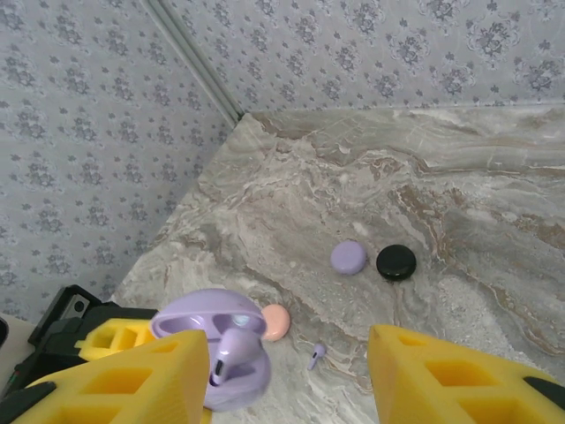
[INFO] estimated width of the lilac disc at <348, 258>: 1.9 inches
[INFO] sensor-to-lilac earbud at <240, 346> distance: 5.1 inches
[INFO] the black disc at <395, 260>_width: 1.9 inches
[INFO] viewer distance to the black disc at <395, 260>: 17.0 inches
